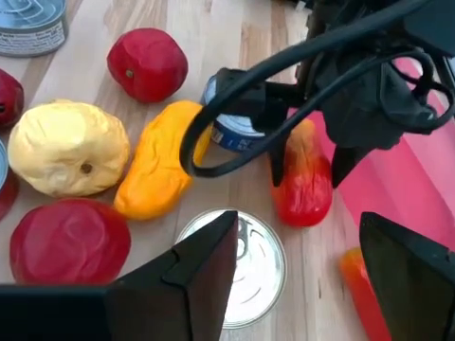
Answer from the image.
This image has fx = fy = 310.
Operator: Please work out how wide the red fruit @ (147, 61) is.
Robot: 62 mm
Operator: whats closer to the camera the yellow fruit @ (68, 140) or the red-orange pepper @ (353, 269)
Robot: the yellow fruit
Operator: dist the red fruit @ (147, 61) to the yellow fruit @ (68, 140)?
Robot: 102 mm
